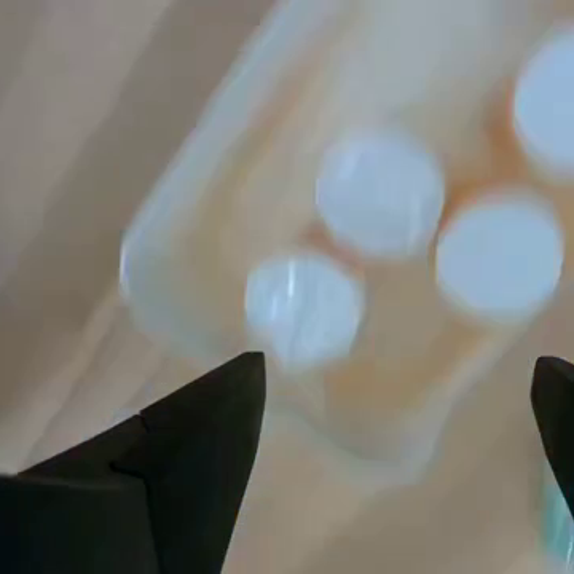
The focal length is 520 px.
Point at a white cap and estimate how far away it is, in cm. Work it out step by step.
Location: (378, 193)
Edges: (362, 254), (398, 129)
Apparent size = √((398 - 362)² + (254 - 129)²) = 130 px
Real size ≈ 4.4 cm
Depth = focal length × real size / apparent size = 520 × 4.4 / 130 = 17.6 cm
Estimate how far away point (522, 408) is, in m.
0.272
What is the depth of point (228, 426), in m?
0.081
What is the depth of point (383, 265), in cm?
18.9
